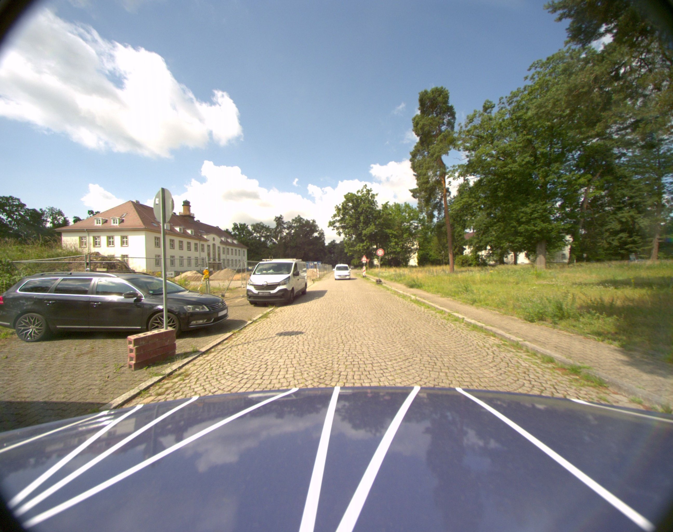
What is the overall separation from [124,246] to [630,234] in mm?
106226

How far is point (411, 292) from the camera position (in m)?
13.5

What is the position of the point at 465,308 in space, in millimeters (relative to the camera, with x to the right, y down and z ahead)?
(4432, 1405, 8230)

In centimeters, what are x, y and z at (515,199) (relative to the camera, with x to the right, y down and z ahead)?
(2484, -967, 3309)

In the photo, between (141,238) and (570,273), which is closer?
(570,273)

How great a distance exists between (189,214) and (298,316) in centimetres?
7803

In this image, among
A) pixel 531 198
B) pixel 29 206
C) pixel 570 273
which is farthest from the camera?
pixel 29 206

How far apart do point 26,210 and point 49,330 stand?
303 feet

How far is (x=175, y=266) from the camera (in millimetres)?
53889

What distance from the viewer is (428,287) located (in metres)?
14.1

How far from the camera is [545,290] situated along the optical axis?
36.5 feet

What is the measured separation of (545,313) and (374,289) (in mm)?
10255

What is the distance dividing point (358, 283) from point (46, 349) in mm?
18087

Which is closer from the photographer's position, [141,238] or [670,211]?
[141,238]

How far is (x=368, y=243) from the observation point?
4741 centimetres

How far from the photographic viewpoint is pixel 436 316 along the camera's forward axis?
7.72 meters

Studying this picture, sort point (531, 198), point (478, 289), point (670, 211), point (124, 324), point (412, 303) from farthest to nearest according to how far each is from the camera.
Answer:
point (670, 211)
point (531, 198)
point (478, 289)
point (412, 303)
point (124, 324)

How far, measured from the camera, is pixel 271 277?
1030 cm

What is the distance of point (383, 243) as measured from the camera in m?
49.4

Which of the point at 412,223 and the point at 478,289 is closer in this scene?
the point at 478,289

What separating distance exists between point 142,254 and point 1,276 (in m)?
46.9

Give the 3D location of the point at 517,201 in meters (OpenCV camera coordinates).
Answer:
(24.97, -9.28, 32.83)

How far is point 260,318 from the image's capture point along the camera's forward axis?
321 inches
